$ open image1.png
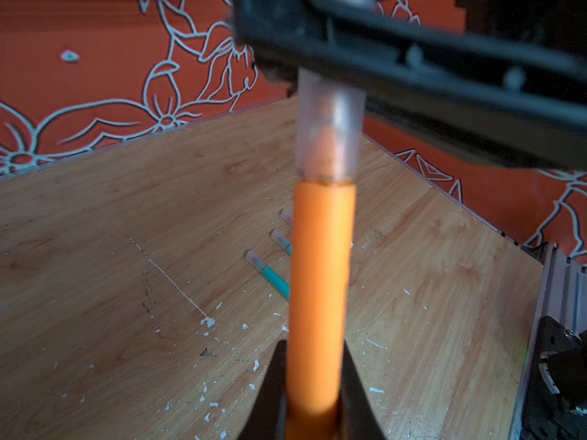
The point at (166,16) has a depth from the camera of 426 millimetres.
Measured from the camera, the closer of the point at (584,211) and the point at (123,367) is the point at (123,367).
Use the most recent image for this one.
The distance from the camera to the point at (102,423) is 255 millimetres.
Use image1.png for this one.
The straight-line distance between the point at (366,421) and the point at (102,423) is 309 millimetres.
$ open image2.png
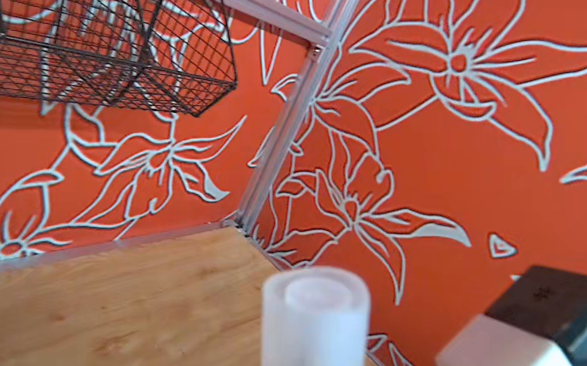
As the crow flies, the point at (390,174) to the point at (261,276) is 289 millimetres.
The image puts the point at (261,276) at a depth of 766 millimetres.
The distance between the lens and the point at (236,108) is 753 millimetres.
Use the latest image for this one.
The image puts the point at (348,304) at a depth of 63 millimetres.
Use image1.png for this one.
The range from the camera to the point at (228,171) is 485 millimetres.
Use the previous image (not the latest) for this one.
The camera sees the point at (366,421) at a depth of 65 millimetres.
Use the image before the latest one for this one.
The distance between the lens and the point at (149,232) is 381 millimetres.
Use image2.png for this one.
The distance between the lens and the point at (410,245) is 756 millimetres.
